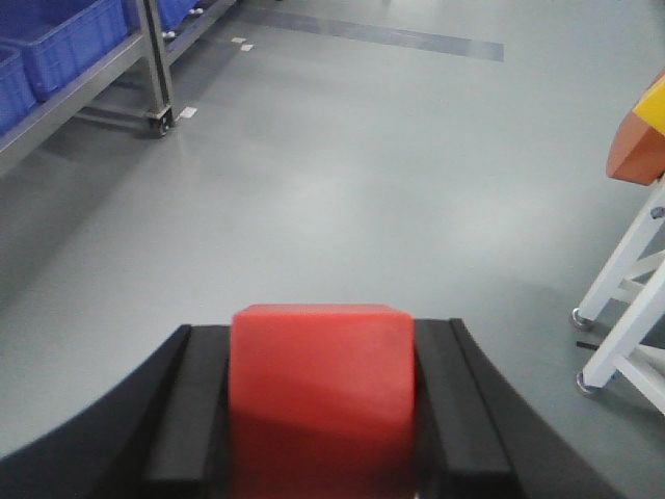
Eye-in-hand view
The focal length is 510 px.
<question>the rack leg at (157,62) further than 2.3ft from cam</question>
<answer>yes</answer>
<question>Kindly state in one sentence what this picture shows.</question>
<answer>The picture shows a gripper holding a red object above a grey floor, with wheeled racks on either side.</answer>
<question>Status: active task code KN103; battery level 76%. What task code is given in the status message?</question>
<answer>KN103</answer>
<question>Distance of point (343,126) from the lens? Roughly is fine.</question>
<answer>It's roughly 6ft from the lens.</answer>
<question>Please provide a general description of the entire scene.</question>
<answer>A red block-like object is held between the dark fingers of a gripper in the foreground, above a smooth grey floor. Blue bins rest on a metal rack at the upper left. On the right, an orange object and a yellow object are partly visible near a white frame with wheels.</answer>
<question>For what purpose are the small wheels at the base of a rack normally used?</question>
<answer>Rolling the rack around</answer>
